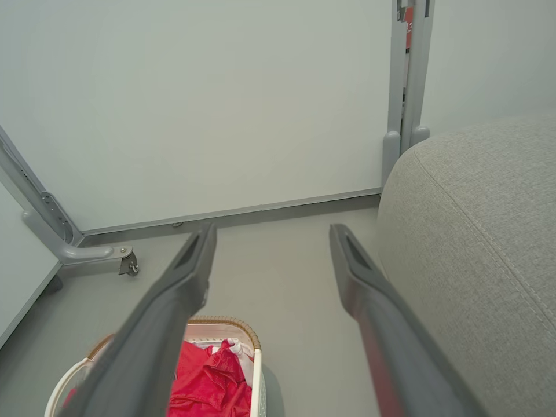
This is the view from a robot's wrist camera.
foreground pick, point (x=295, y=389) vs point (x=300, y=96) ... point (x=295, y=389)
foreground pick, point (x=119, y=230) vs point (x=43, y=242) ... point (x=43, y=242)
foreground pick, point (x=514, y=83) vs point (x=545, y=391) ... point (x=545, y=391)
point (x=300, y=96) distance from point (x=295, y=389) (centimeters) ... 59.4
